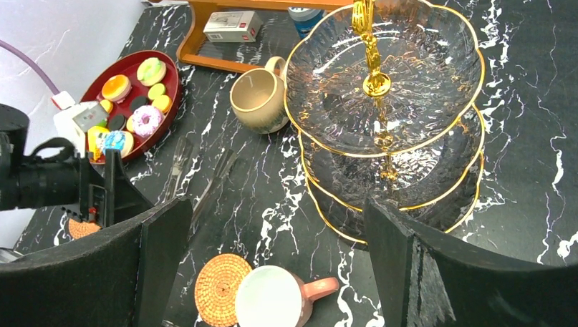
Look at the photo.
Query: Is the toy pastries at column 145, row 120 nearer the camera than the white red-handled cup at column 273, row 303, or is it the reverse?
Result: the white red-handled cup
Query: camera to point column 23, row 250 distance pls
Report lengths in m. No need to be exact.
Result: about 0.67 meters
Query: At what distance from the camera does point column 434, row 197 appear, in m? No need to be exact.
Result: about 0.30 meters
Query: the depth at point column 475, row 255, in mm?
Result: about 76 millimeters
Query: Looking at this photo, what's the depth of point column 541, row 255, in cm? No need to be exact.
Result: about 36 centimeters
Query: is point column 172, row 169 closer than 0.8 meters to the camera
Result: yep
